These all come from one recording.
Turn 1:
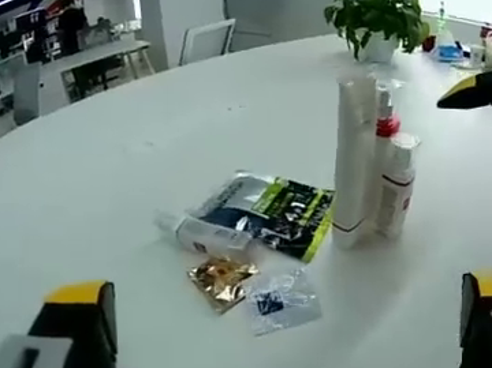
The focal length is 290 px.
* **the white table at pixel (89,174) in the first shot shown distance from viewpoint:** 47.9 centimetres
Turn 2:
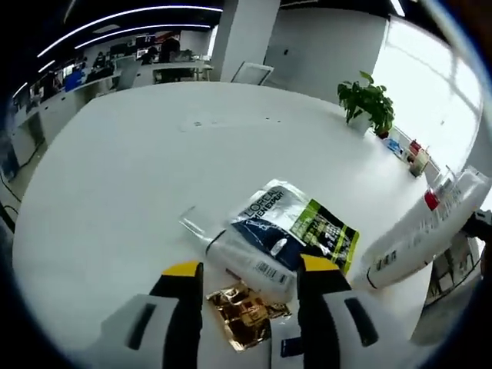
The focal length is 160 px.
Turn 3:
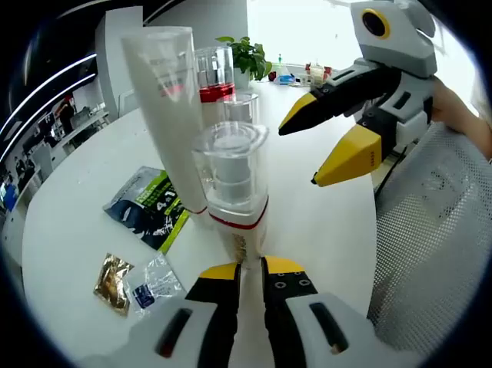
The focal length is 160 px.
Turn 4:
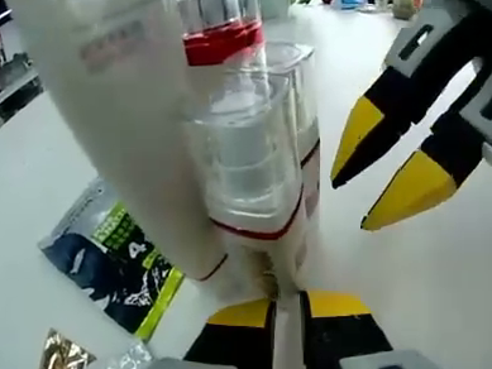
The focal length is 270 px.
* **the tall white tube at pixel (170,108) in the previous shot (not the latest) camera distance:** 8.4 centimetres
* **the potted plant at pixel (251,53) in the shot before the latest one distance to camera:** 63.0 centimetres
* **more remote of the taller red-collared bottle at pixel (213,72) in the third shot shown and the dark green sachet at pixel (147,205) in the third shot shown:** the dark green sachet
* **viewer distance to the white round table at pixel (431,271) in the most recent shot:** 13.0 centimetres
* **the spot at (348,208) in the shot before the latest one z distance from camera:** 17.7 centimetres
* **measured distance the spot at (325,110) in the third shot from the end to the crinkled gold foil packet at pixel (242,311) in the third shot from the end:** 101.7 centimetres
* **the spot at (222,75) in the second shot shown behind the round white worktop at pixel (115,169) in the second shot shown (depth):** 193.3 centimetres
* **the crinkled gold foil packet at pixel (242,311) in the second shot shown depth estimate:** 10.7 centimetres
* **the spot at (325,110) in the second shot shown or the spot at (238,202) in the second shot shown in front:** the spot at (238,202) in the second shot shown
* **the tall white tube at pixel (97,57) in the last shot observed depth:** 5.6 centimetres
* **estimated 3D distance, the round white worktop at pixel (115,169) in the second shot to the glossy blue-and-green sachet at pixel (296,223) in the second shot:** 27.5 centimetres
